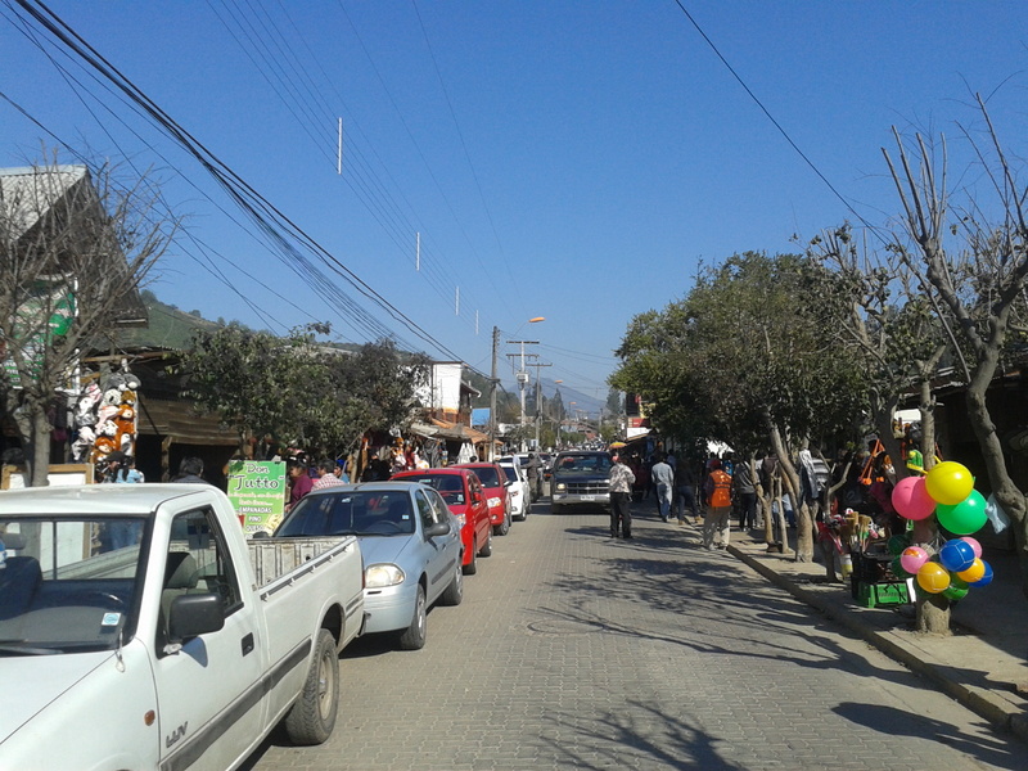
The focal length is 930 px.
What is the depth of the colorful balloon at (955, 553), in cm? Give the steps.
Endpoints: (939, 555), (975, 555)
Actual size ≈ 30.7 cm
Apparent size = 975 - 939 = 36 px
Distance from the camera = focal length * actual size / apparent size = 930 * 30.7 / 36 = 793.1 cm
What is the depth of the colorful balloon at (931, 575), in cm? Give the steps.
Endpoints: (916, 579), (951, 579)
Actual size ≈ 30.7 cm
Apparent size = 951 - 916 = 35 px
Distance from the camera = focal length * actual size / apparent size = 930 * 30.7 / 35 = 815.7 cm
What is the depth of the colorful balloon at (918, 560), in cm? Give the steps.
Endpoints: (921, 547), (908, 574)
Actual size ≈ 28.1 cm
Apparent size = sqrt((921 - 908)^2 + (574 - 547)^2) = 30 px
Distance from the camera = focal length * actual size / apparent size = 930 * 28.1 / 30 = 871.1 cm
